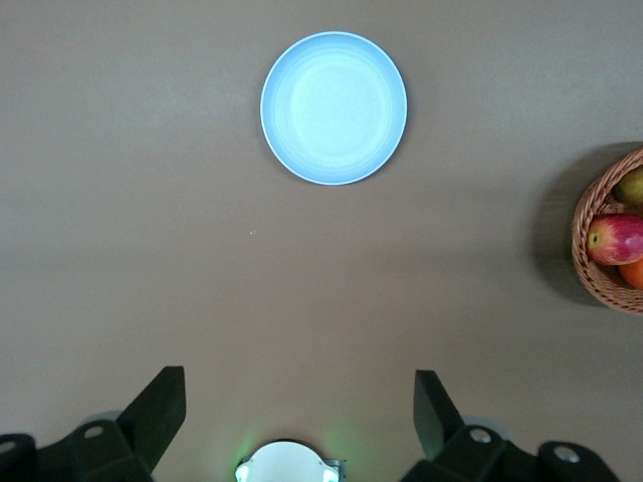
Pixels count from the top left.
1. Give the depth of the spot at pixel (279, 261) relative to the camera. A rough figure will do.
roughly 24 in
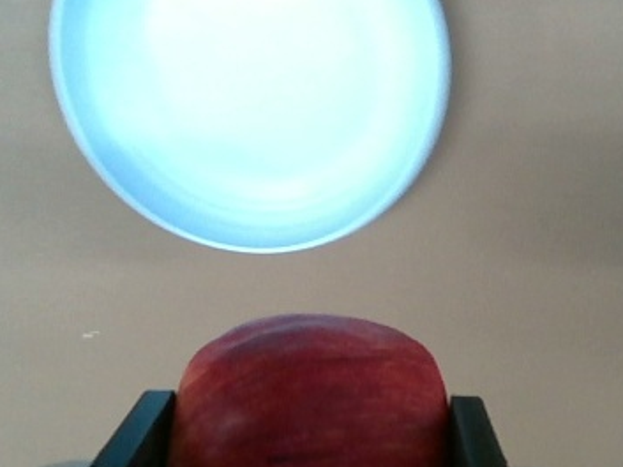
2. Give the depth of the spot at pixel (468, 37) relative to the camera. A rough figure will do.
roughly 13 in
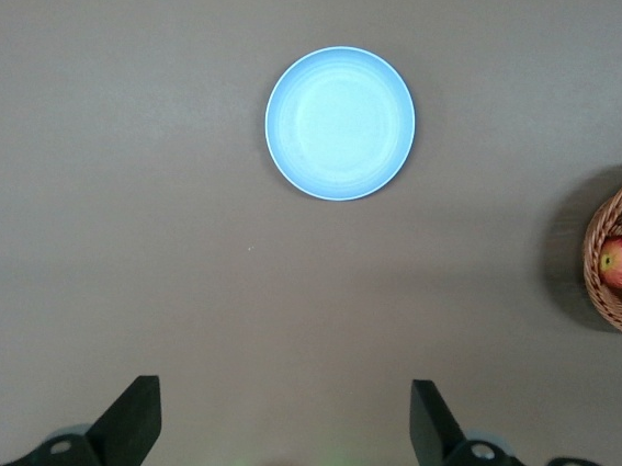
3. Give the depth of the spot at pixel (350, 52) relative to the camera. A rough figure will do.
roughly 22 in
